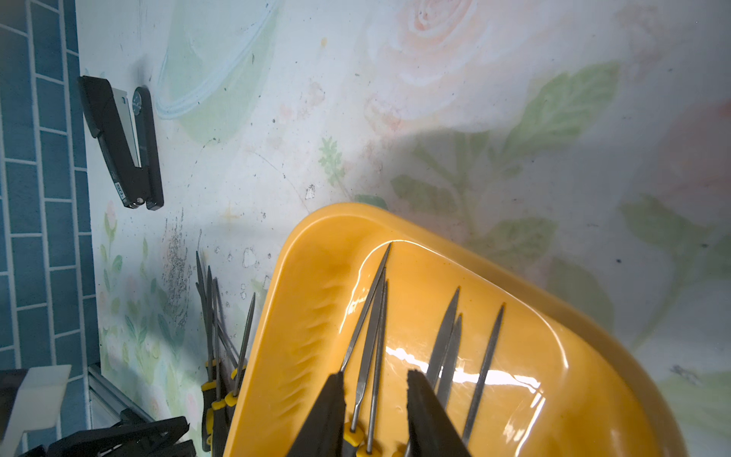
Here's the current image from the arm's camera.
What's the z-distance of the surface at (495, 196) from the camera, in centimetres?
14.6cm
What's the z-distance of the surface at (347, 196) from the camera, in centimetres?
19.5cm
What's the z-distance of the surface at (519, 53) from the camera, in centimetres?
13.7cm
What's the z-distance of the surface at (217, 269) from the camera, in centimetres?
28.5cm
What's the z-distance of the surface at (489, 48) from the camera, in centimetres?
14.4cm
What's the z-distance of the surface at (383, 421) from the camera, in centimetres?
18.3cm
